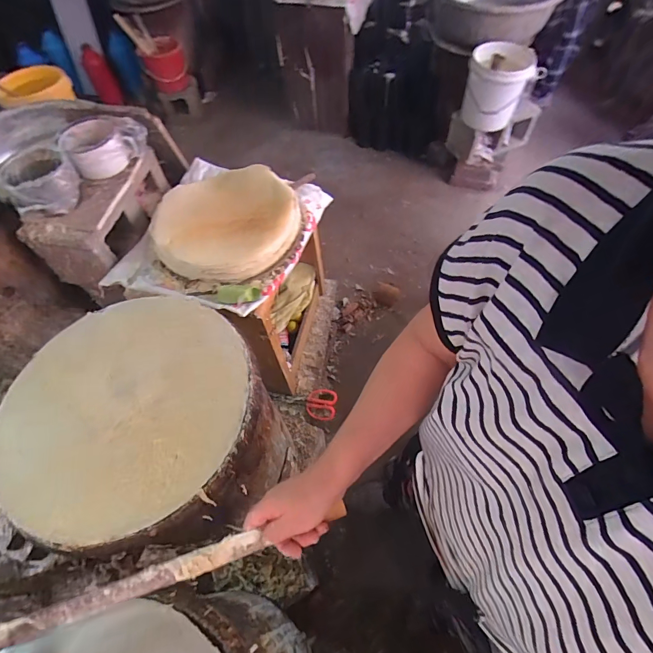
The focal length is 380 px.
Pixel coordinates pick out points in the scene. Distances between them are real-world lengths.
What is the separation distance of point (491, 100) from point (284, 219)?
1341 millimetres

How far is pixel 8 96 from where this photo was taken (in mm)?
1416

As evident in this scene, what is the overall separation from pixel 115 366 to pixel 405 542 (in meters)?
1.015

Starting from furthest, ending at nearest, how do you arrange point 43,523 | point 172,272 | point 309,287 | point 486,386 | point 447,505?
1. point 309,287
2. point 172,272
3. point 43,523
4. point 447,505
5. point 486,386

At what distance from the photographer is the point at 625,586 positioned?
0.188 metres

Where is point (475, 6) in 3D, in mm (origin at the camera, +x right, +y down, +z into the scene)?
(679, -1460, 1736)

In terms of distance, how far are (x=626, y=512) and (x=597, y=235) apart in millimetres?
144

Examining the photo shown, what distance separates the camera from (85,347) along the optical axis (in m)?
0.628

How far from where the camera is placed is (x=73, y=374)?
1.966ft

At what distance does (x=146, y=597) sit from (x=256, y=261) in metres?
0.680

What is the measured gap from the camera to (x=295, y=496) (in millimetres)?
411

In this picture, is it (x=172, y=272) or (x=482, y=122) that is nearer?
(x=172, y=272)

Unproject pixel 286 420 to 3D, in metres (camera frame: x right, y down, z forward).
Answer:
(-0.109, 0.257, 1.039)

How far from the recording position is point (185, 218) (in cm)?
99.9

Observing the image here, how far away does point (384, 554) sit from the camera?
3.823 feet

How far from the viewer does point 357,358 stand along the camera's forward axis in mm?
1547

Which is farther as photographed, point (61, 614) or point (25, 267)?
point (25, 267)

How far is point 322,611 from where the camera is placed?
1104 mm

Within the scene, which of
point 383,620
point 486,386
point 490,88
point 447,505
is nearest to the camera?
point 486,386

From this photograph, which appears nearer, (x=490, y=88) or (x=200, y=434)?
(x=200, y=434)

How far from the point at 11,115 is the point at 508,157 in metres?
2.283

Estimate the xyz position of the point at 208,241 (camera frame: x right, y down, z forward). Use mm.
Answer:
(-289, -209, 933)

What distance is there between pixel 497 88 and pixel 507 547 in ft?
6.237
